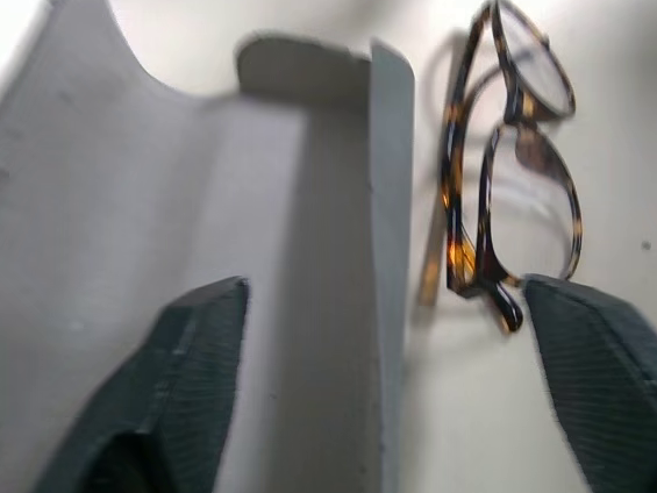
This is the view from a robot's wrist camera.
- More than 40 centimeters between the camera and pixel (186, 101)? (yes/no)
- No.
